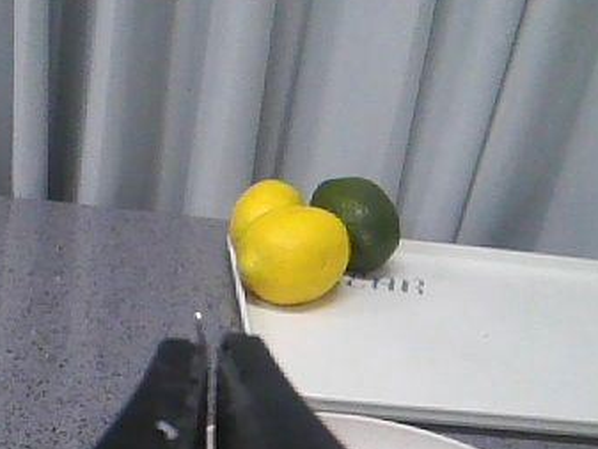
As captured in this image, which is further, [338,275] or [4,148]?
[4,148]

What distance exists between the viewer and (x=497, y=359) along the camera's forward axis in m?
0.55

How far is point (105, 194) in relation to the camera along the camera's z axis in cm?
74.5

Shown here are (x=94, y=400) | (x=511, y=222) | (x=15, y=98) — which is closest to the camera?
(x=94, y=400)

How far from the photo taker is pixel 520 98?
75.0cm

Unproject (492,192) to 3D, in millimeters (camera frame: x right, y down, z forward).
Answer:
(166, -28, 775)

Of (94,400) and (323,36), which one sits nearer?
(94,400)

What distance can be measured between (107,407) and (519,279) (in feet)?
1.26

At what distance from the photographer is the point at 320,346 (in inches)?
20.66

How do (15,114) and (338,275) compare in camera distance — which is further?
(15,114)

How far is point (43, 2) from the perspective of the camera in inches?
26.58

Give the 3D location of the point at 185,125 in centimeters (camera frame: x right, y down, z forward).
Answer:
(-10.0, -8.8, 75.7)

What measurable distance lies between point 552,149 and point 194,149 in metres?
0.33

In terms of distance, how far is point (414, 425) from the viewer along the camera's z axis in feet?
1.52

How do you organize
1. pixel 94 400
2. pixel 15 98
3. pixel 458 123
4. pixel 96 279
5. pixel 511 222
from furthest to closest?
pixel 511 222
pixel 458 123
pixel 15 98
pixel 96 279
pixel 94 400

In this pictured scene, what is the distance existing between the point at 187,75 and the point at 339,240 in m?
0.25

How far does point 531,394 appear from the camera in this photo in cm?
51.2

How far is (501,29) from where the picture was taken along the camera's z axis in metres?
0.72

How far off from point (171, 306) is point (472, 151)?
0.33 meters

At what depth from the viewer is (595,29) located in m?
0.79

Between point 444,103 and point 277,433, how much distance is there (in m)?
0.68

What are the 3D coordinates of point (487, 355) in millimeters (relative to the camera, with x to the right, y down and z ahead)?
(114, 80, 554)

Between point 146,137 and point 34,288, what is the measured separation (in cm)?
24.6
